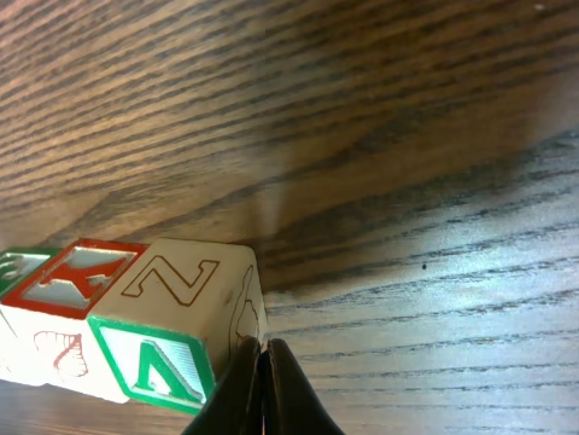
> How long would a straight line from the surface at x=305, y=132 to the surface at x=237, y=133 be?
1.5 cm.
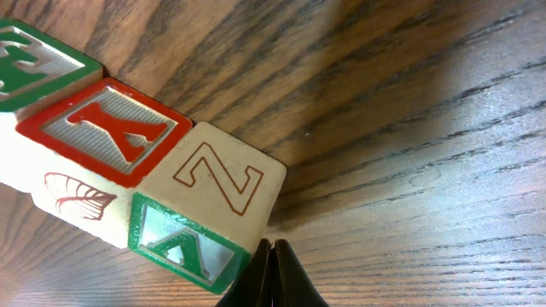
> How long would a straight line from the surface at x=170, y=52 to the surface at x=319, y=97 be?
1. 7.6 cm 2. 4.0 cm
2
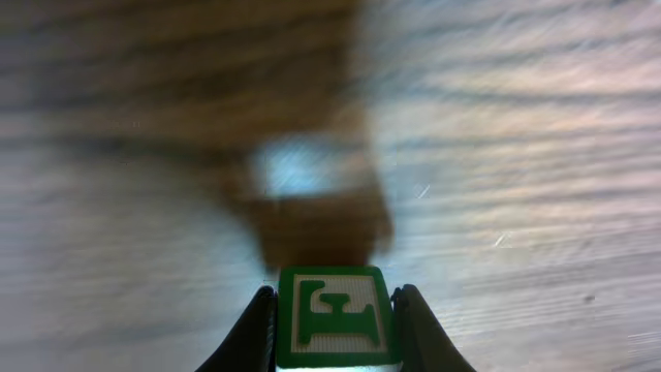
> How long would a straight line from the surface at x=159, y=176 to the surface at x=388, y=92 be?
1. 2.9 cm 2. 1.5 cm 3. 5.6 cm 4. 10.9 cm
3
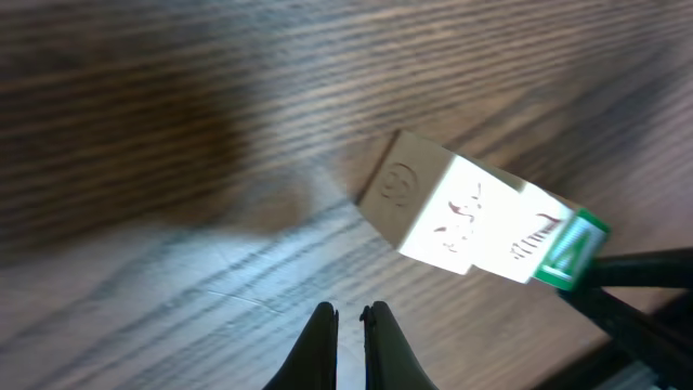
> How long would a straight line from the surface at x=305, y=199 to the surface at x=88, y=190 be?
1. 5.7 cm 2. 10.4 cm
1
